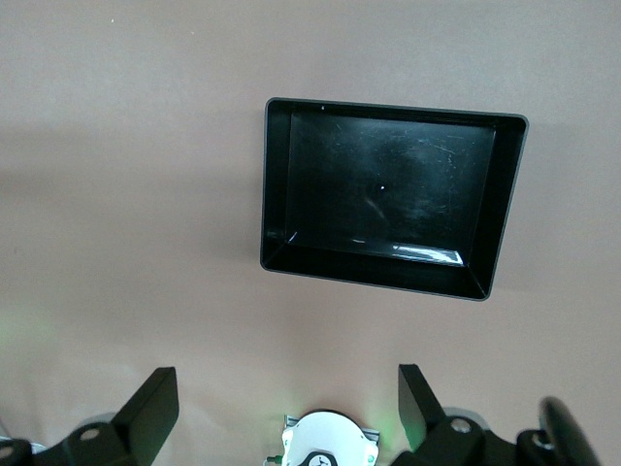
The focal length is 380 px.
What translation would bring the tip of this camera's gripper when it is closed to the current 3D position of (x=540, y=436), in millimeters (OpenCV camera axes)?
(70, -7, -66)

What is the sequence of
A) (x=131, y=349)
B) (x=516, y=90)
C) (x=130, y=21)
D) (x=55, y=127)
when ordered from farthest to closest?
(x=131, y=349), (x=55, y=127), (x=130, y=21), (x=516, y=90)

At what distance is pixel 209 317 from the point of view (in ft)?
2.342

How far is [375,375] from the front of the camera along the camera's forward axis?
0.678 meters

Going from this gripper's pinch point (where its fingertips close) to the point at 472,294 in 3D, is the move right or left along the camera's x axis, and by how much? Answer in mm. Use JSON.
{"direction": "right", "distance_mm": 227}

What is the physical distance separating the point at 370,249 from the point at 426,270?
0.095m

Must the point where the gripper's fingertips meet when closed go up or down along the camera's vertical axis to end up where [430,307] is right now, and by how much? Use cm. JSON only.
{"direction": "down", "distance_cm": 6.1}

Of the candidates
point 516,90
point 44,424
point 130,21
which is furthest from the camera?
point 44,424

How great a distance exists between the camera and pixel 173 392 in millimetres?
144

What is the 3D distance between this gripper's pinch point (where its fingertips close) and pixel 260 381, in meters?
0.617

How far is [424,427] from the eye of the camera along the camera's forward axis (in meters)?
0.114

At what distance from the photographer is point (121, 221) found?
0.691m

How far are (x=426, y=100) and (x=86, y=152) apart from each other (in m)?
0.581

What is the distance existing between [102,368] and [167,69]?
2.063 feet

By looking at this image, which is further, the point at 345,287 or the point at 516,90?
the point at 345,287

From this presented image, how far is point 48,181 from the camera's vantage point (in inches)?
27.33

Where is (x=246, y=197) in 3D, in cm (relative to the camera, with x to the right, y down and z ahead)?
(-11.1, -6.2, 63.2)

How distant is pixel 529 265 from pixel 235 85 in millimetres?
533

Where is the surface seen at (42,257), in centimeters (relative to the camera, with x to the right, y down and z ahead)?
(-54.5, 4.7, 74.8)

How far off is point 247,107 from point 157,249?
31.0 cm

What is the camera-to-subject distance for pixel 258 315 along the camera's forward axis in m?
0.691

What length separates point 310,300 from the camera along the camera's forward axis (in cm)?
66.3

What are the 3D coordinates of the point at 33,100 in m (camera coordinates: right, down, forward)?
(-0.491, -0.235, 0.653)

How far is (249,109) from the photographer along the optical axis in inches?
23.23

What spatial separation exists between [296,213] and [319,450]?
0.417 metres

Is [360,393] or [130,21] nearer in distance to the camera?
[130,21]

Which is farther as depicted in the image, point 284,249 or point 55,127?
point 55,127
